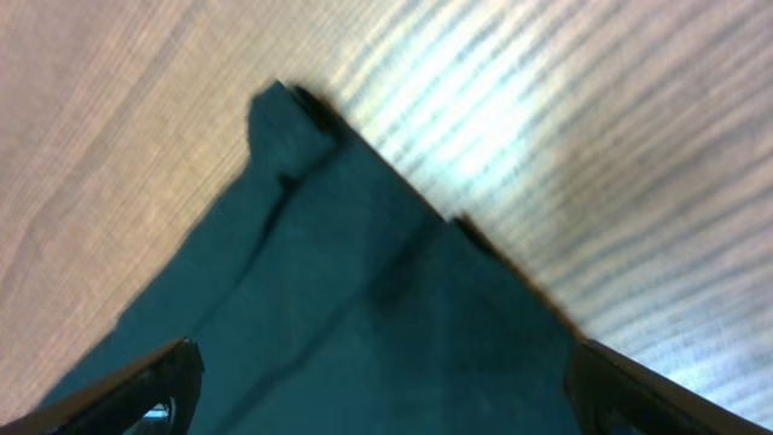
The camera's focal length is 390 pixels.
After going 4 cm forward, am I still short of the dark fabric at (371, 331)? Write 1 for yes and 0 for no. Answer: 1
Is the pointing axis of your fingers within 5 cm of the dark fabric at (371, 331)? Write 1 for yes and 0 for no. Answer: 0
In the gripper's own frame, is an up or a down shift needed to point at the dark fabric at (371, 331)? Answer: down
